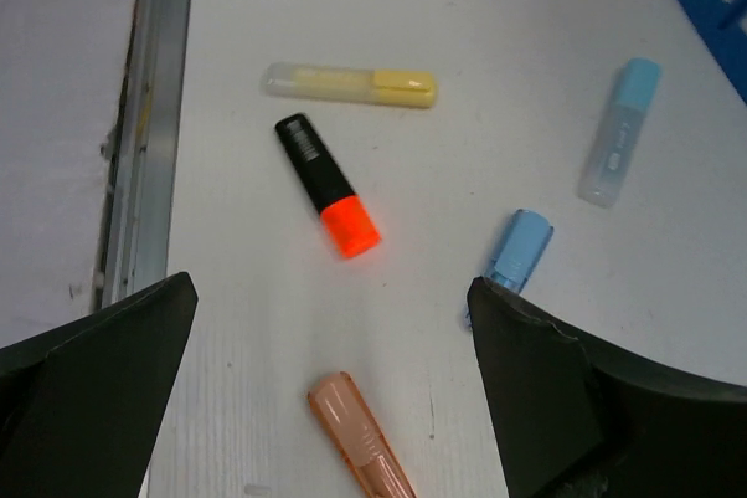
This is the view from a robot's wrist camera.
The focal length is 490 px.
1. If the arm picks up objects in order from the left of the image to the right, which does it grab first, the light blue highlighter @ (616, 140) or the orange highlighter @ (338, 404)?
the orange highlighter
2. Which way must the camera pan, right or left, for the light blue highlighter @ (616, 140) to arrive at the middle of the frame?
right
